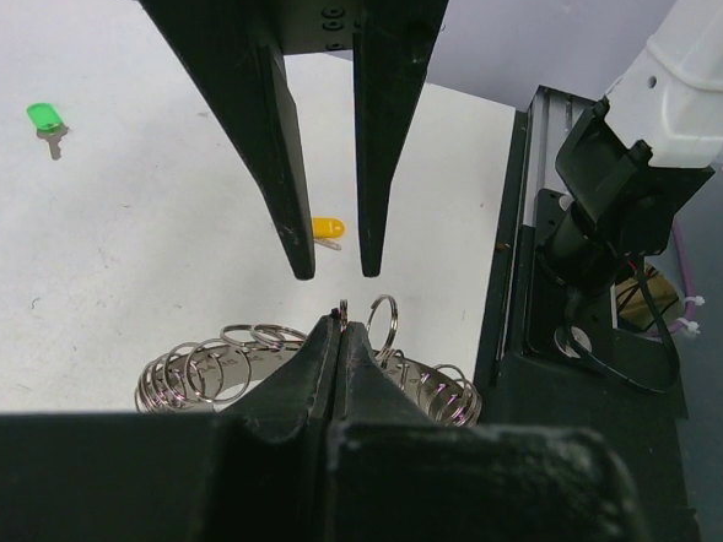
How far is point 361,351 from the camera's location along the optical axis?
0.113 m

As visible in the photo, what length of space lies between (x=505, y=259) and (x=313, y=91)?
290 millimetres

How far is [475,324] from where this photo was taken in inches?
15.05

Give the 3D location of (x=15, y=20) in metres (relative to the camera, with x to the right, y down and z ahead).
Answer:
(-0.404, -0.292, 0.557)

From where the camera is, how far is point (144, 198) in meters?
0.415

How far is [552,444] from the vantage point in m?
0.032

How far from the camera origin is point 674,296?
434 mm

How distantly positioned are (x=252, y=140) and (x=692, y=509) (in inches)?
14.30

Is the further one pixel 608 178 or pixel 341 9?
pixel 608 178

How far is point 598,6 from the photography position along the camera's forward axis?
20.93 inches

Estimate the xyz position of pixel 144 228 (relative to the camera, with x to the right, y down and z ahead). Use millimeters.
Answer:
(-178, -35, 394)

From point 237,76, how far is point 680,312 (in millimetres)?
444

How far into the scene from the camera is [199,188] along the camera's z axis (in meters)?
0.432

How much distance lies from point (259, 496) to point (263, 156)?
0.097 meters

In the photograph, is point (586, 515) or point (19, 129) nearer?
point (586, 515)

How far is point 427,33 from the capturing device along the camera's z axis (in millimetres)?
107

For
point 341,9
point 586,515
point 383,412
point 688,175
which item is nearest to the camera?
point 586,515

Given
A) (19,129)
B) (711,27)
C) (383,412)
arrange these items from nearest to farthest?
(383,412), (711,27), (19,129)

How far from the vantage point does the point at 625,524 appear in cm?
3.0

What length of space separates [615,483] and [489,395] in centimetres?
33.9

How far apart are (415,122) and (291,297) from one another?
27.6cm

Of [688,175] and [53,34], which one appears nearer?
[688,175]

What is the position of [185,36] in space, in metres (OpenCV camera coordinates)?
(-0.038, -0.050, 0.103)
